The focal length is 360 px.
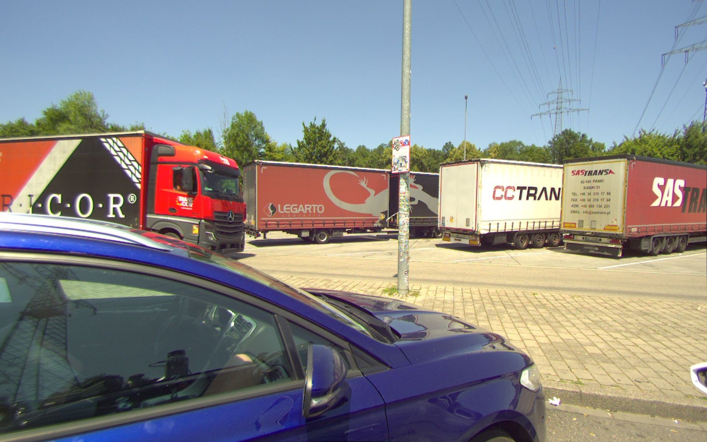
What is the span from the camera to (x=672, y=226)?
54.9ft

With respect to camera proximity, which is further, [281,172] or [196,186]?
[281,172]

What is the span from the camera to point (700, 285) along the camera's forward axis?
8620 millimetres

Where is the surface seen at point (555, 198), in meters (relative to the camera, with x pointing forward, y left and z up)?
(18.68, -10.24, 1.23)

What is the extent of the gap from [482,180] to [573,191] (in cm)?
395

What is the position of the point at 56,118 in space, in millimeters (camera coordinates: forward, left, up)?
(43411, 35862, 12107)

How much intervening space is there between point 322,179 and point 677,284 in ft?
47.6

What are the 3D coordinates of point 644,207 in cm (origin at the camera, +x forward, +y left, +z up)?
(1522, -1209, 64)

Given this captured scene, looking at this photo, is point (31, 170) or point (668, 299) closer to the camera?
point (668, 299)

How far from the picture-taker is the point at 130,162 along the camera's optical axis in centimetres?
1181

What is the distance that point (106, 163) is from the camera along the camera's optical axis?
38.9ft

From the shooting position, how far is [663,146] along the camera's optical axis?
120 ft

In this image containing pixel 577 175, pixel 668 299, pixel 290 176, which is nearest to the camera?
pixel 668 299

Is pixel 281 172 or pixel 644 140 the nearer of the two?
pixel 281 172

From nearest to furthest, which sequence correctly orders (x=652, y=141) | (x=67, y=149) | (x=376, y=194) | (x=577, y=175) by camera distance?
(x=67, y=149)
(x=577, y=175)
(x=376, y=194)
(x=652, y=141)

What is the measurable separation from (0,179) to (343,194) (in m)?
13.8

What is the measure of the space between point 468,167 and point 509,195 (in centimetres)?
255

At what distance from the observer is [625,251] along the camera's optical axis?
1591 cm

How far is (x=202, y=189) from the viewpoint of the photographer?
11.8m

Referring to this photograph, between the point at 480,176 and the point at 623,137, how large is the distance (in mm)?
34814

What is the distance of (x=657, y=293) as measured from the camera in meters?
7.38

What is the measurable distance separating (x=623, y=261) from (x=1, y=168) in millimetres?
22769

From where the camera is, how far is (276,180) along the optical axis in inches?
699
